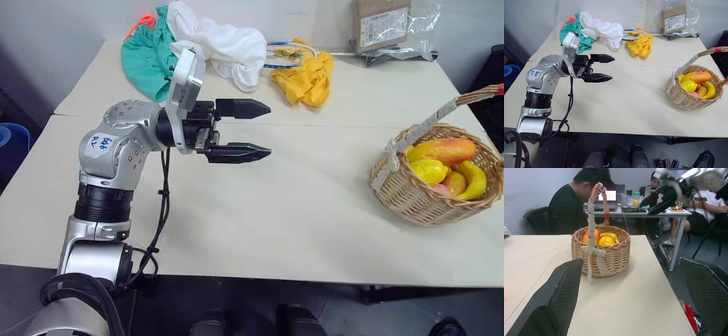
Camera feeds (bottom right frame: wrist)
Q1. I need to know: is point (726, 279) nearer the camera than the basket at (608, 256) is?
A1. Yes.

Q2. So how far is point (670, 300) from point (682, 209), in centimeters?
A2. 110.5 cm.

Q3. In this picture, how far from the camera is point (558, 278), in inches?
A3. 2.7 in.

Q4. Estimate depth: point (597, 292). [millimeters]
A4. 356 mm.

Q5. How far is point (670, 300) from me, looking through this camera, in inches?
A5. 13.6 in.

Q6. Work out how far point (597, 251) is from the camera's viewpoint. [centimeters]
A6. 34.3 cm.

